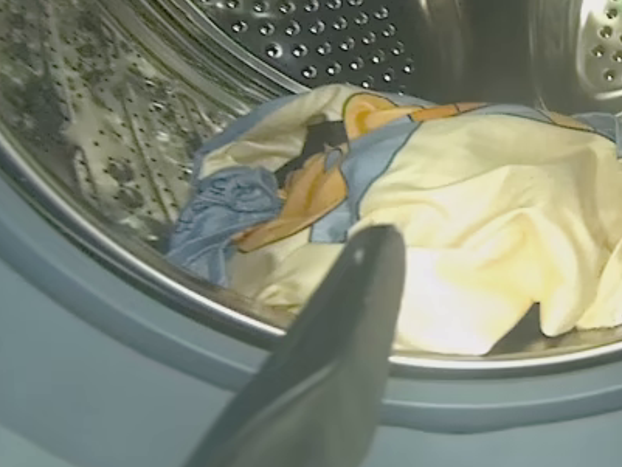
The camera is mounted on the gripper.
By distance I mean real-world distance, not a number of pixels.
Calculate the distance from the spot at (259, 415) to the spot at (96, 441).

Approximately 15.1 cm

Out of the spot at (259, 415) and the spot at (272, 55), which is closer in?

The spot at (259, 415)

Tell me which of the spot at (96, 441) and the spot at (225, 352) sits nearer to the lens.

The spot at (96, 441)

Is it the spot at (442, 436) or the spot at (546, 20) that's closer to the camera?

The spot at (442, 436)

